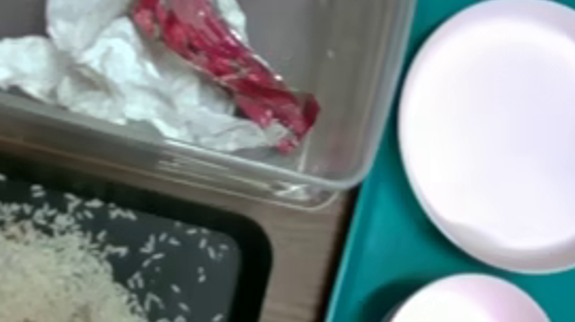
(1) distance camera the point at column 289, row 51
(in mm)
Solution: Estimated at 464 mm.
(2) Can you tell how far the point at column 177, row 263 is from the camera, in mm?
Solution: I'd estimate 423 mm.
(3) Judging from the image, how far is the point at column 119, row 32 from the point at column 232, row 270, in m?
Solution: They're about 0.162 m apart.
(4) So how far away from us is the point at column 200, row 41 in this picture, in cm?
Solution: 39.9 cm or so.
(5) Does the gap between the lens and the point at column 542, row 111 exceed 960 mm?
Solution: no
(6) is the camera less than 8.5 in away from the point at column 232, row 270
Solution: no
